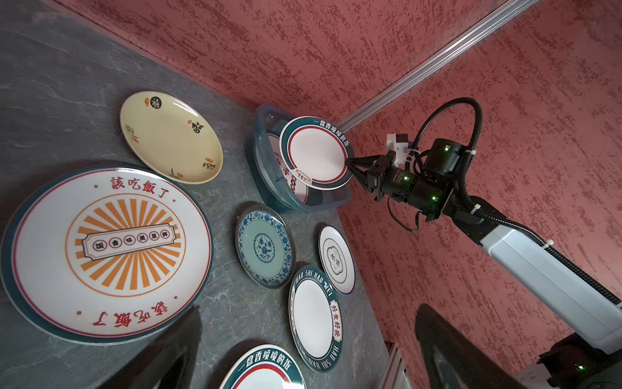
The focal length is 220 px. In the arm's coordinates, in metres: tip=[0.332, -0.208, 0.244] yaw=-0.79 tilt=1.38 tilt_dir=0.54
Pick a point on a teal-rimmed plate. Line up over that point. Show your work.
Teal-rimmed plate: at (264, 243)
Going straight down, the gripper lands at: (104, 379)
Gap right in the picture ≈ 0.153 m
Gap up in the picture ≈ 0.209 m
Picture right, in the arm's axes = (cos(yaw), sin(yaw)) = (cos(-0.79), sin(-0.79)) = (0.704, -0.710)
Picture up, in the arm's axes = (-sin(yaw), cos(yaw)) = (0.710, 0.704)
Move = gap right × picture right + gap up × picture up = 0.153 × (0.704, -0.710) + 0.209 × (0.710, 0.704) = (0.256, 0.039) m
New position = tip + move = (0.332, -0.208) + (0.256, 0.039) = (0.588, -0.169) m
Distance to move = √(0.256² + 0.039²) = 0.259 m
Lined up before the move (within 0.02 m)? 0.259 ≥ 0.02, so no
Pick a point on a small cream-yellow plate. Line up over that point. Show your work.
Small cream-yellow plate: at (171, 138)
Going straight down, the gripper lands at: (104, 379)
Gap right in the picture ≈ -0.068 m (measured parallel to the ground, though from here the point appears right of the landing spot)
Gap up in the picture ≈ 0.280 m
Picture right, in the arm's axes = (cos(yaw), sin(yaw)) = (cos(-0.79), sin(-0.79)) = (0.704, -0.710)
Picture up, in the arm's axes = (-sin(yaw), cos(yaw)) = (0.710, 0.704)
Move = gap right × picture right + gap up × picture up = -0.068 × (0.704, -0.710) + 0.280 × (0.710, 0.704) = (0.151, 0.245) m
New position = tip + move = (0.332, -0.208) + (0.151, 0.245) = (0.483, 0.037) m
Distance to move = √(0.151² + 0.245²) = 0.288 m
Lined up before the move (within 0.02 m)? 0.288 ≥ 0.02, so no
